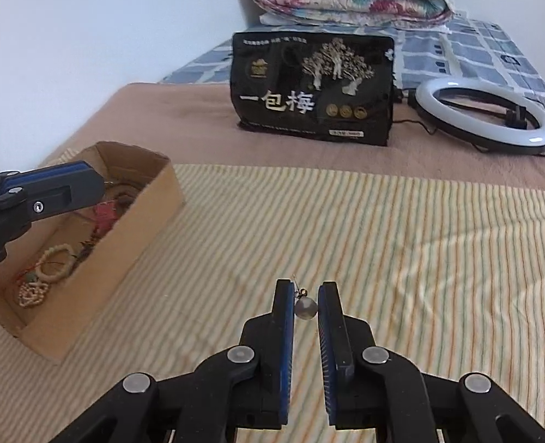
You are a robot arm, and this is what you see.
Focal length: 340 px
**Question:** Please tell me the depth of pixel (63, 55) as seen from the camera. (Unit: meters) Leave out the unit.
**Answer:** 0.535

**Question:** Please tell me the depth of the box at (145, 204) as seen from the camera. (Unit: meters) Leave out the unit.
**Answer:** 0.333

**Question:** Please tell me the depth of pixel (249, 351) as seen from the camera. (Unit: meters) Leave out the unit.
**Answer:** 0.077

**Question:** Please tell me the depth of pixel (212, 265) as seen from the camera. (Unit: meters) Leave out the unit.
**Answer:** 0.323

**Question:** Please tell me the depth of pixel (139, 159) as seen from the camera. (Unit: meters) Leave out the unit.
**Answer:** 0.396

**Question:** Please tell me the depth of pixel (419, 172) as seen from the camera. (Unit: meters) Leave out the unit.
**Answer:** 0.386

